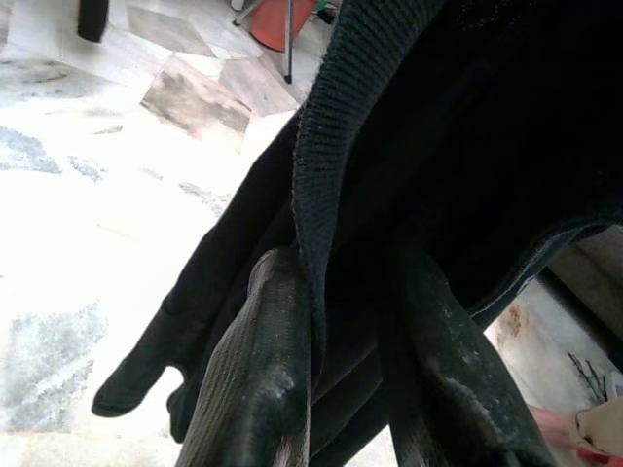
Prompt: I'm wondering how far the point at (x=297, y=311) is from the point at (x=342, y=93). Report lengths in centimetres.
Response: Roughly 3.6cm

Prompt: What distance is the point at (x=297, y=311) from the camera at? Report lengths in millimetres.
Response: Roughly 66mm

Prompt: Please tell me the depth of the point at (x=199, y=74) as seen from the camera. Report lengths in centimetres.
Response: Roughly 123.2cm

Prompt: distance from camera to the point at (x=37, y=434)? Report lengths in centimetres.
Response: Roughly 55.6cm

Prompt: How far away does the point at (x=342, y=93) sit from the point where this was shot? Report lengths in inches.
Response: Roughly 2.4in

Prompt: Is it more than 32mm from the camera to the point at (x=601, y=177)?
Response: Yes

